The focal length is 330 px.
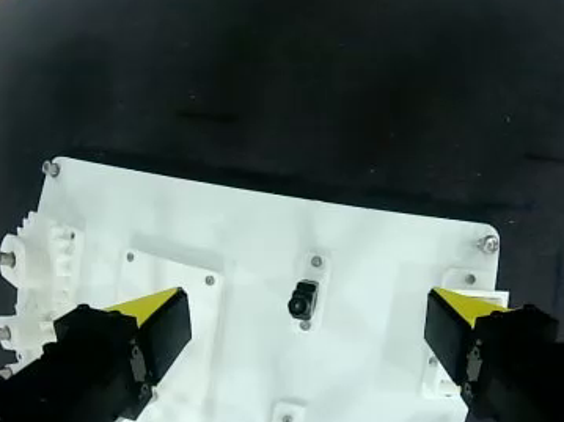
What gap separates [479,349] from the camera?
6.5 centimetres

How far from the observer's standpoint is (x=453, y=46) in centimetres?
16.8

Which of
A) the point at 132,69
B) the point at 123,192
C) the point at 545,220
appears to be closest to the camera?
the point at 545,220

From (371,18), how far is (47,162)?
0.797ft

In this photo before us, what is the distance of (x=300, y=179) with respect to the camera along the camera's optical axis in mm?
171

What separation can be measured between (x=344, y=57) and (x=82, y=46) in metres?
0.223

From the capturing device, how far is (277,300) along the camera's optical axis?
0.522 ft

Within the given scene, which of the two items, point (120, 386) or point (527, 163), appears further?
point (527, 163)

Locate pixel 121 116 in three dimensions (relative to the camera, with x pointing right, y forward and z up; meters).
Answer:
(-0.110, 0.200, 0.060)

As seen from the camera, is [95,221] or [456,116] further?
[95,221]

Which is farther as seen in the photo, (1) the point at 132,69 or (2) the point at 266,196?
(1) the point at 132,69

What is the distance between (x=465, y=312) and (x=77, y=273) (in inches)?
8.18

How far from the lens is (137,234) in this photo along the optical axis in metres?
0.178

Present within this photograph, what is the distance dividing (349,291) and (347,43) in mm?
143

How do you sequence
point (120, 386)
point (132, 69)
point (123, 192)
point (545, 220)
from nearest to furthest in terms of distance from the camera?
1. point (120, 386)
2. point (545, 220)
3. point (123, 192)
4. point (132, 69)

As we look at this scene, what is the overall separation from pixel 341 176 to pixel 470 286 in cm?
8.7

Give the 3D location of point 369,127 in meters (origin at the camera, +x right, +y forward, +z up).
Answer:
(0.047, 0.169, 0.044)

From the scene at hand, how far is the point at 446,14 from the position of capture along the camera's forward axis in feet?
0.564

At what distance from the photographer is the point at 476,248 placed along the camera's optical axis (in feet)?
0.470

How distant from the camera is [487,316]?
0.241 ft

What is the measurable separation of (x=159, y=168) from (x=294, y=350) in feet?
0.413

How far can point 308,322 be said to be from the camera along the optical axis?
0.153 m

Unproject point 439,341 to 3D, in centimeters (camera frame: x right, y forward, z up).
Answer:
(4.7, 9.0, -4.2)
